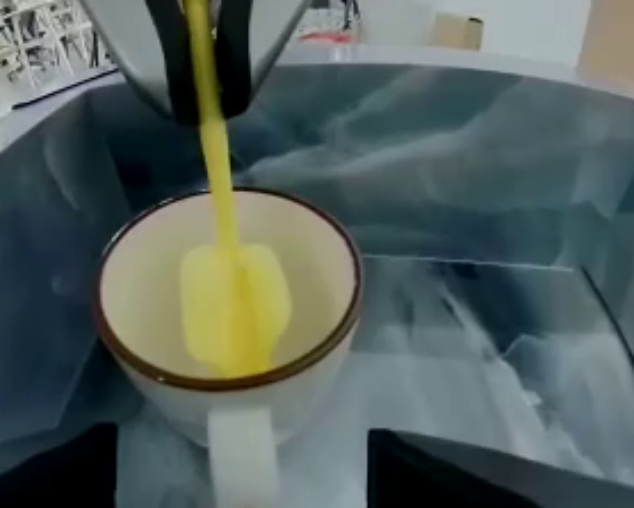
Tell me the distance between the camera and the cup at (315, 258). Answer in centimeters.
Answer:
9.8
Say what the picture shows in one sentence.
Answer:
A yellow tool with a flat, wide end is held down inside a cream mug that sits in a marbled blue-grey container.
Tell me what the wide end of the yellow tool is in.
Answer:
The wide end of the yellow tool is in the mug.
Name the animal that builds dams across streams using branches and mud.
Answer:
The beaver.
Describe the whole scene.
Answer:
A cream-coloured mug with a brown rim stands inside a blue-grey container with a marbled look. A long yellow tool with a wide, flat end reaches down into the mug from a grey and black gripper at the top. Beyond the container's rim there is a pale surface with a black-and-white patterned item at the left and a small tan object further back.
